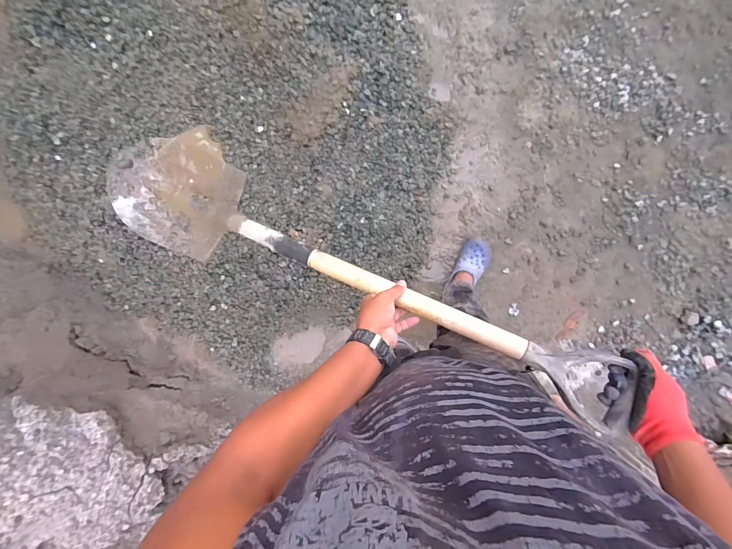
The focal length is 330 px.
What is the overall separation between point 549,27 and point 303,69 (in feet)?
2.93

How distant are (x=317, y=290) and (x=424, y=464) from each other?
102.7cm

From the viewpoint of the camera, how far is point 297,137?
3.973 ft

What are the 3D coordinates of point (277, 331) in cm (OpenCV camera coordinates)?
(-37.5, 24.2, 139.8)

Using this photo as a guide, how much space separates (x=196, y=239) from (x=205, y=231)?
2.7 centimetres

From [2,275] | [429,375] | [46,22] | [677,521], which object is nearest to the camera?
[677,521]

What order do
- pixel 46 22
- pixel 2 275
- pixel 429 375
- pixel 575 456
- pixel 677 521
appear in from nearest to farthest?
pixel 677 521 → pixel 575 456 → pixel 429 375 → pixel 46 22 → pixel 2 275

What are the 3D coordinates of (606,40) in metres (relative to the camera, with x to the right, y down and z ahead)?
(0.856, -0.834, 1.177)

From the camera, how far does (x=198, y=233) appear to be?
0.70m

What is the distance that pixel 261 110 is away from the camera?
1.21 m

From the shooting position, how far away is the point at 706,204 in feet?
3.94

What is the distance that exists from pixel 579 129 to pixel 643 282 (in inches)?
24.44

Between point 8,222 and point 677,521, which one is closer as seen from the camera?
point 677,521

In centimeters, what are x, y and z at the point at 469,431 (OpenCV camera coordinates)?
(8.9, 13.5, 28.4)

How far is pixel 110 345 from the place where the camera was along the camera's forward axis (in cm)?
133.8

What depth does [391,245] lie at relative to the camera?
1287mm

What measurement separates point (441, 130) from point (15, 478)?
5.916 feet

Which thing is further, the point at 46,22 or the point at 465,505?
the point at 46,22

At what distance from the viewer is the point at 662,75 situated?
1147 mm

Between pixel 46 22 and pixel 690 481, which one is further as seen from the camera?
pixel 46 22

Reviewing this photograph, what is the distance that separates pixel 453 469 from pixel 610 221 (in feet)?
4.39

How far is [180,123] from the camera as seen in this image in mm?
1199

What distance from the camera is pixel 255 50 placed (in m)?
1.16
